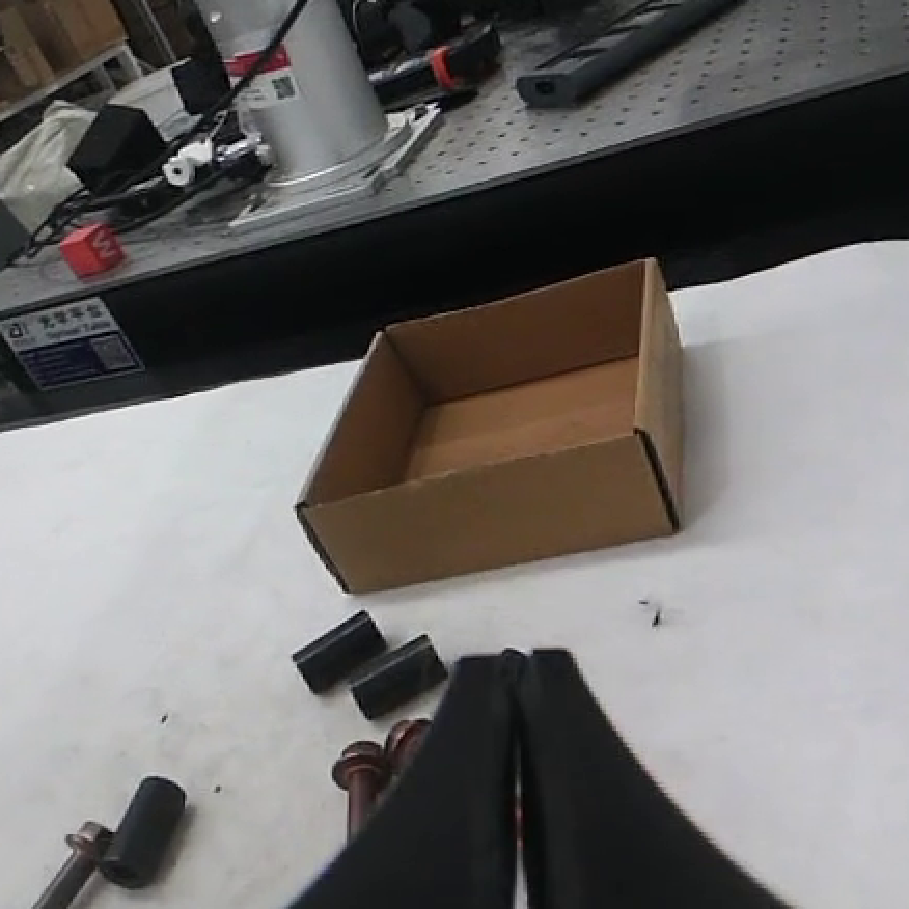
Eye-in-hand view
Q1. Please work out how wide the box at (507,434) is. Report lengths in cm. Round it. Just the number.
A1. 15

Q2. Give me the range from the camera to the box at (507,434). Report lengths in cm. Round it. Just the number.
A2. 46

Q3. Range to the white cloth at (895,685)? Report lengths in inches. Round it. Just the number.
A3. 11

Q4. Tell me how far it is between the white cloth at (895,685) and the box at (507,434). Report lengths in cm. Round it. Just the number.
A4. 22

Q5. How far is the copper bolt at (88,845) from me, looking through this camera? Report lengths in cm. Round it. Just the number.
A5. 32

